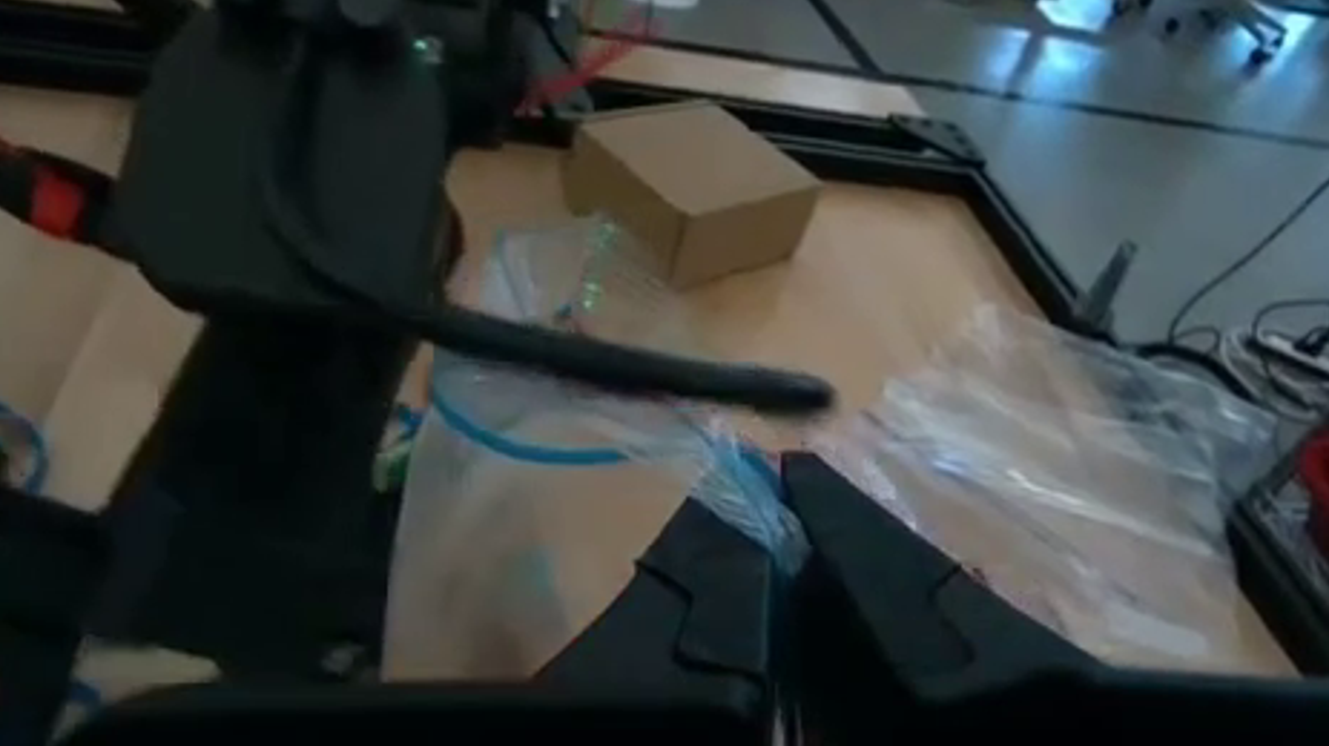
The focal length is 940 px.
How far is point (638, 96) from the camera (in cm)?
66.4
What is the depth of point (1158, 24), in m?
4.110
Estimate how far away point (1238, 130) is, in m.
3.289
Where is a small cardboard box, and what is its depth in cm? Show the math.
Position in the image: (710, 196)
Endpoints: (592, 119), (782, 258)
Size in pixels = sqrt((782 - 592)**2 + (258 - 119)**2) = 235 px
Actual size ~ 13.7 cm
Depth = focal length * actual size / size in pixels = 940 * 13.7 / 235 = 54.8 cm
